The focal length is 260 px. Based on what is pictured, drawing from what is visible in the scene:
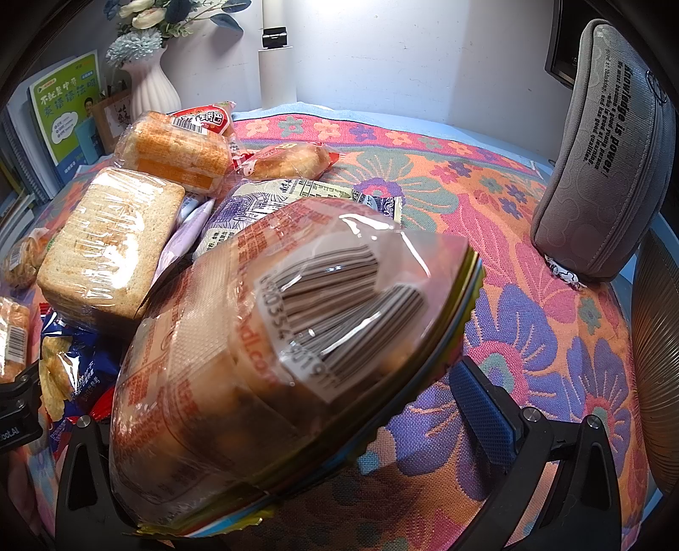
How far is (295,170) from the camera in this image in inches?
6.55

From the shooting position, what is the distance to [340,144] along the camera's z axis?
226 mm

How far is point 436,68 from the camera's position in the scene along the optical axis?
0.271m

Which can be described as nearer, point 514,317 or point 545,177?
point 514,317

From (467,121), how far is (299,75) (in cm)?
27.9

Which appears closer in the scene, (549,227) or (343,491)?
(343,491)

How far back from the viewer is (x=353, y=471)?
0.082 m

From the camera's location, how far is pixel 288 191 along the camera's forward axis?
0.111 metres

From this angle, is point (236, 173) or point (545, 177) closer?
point (236, 173)

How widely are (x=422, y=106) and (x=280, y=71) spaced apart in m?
0.223

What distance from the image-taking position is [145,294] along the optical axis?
0.076 metres

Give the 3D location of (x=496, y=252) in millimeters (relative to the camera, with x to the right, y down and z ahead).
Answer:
(106, -20, 150)

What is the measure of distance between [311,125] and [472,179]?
16.7 centimetres

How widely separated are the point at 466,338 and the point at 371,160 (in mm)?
170

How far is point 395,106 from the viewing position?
1.101 feet

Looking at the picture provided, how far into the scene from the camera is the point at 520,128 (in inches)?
11.99

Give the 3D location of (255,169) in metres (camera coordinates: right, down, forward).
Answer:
(-0.057, -0.079, 0.163)
